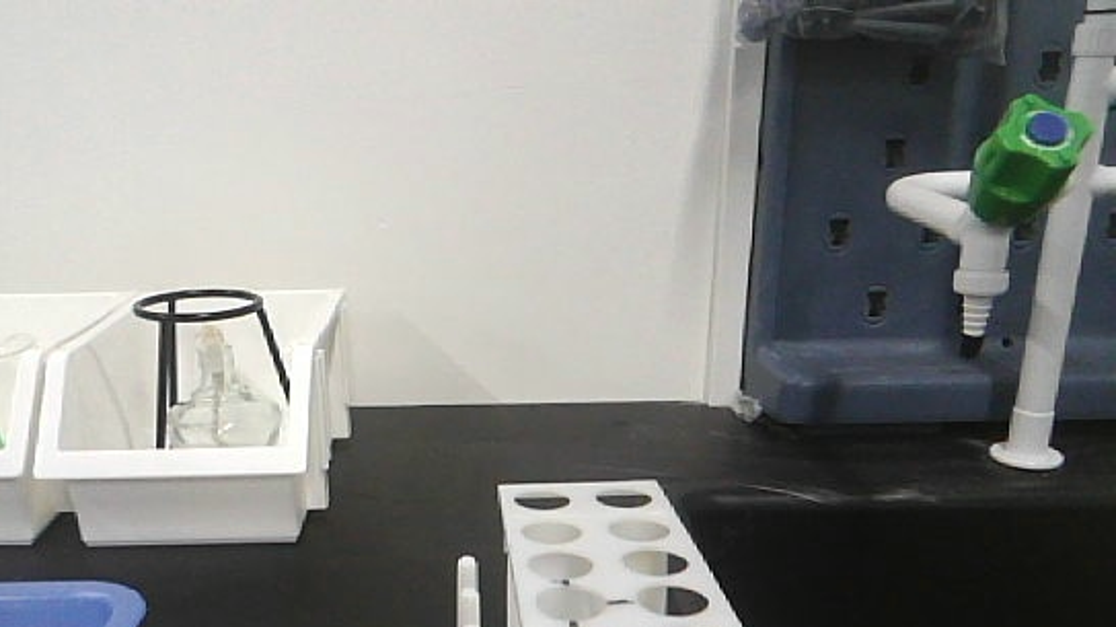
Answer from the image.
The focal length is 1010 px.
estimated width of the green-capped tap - 3.9 cm.
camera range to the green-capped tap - 44.6 cm.
